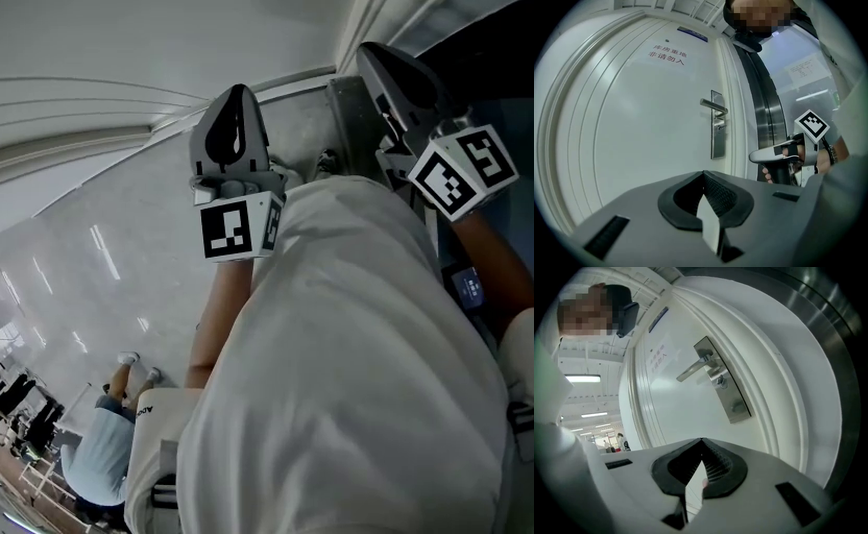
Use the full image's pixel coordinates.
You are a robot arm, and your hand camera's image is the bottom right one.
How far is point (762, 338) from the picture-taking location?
129mm

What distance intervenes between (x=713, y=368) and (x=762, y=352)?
0.150m

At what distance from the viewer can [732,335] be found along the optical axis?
17.6cm

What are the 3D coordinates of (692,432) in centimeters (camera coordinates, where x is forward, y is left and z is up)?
(31.6, 3.8, -14.0)

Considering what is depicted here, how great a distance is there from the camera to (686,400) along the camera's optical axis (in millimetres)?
322

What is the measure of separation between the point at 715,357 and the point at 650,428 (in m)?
0.632

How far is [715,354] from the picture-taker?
9.35 inches

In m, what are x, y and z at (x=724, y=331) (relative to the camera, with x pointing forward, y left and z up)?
(0.187, -0.067, 0.206)

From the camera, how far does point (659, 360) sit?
41.6 centimetres

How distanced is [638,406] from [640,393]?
132 mm

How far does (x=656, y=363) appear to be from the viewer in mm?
436

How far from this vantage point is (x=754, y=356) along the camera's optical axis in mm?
153

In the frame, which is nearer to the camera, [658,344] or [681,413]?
[681,413]

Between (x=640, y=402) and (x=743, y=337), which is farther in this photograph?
(x=640, y=402)

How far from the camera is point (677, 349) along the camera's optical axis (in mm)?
337

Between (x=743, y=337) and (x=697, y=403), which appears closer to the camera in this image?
(x=743, y=337)

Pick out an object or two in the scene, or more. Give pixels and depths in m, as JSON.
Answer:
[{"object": "keyhole", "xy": [721, 383], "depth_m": 0.236}]

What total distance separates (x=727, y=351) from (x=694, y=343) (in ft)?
0.557
